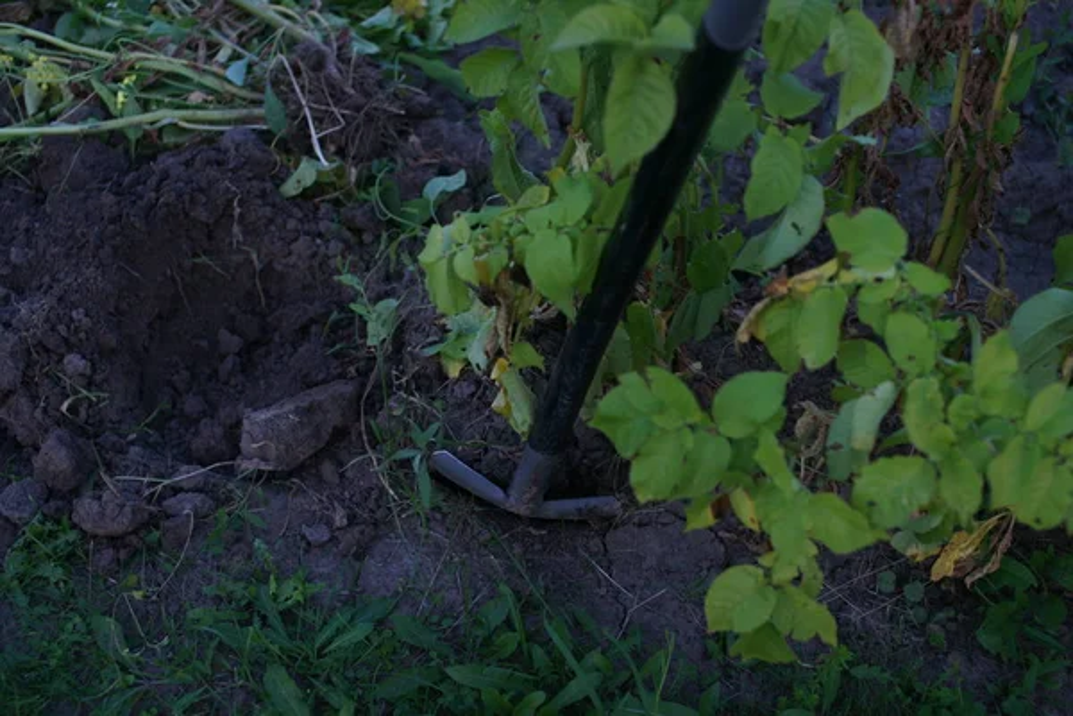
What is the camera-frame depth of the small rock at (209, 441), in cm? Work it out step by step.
Edges: (212, 418), (212, 464)
Actual size parallel to the image plane: about 9.6 cm
Size in pixels = 464 - 418 = 46 px
Focal length: about 1140 px
Distance from the camera = focal length * actual size / size in pixels = 1140 * 9.6 / 46 = 237.9 cm
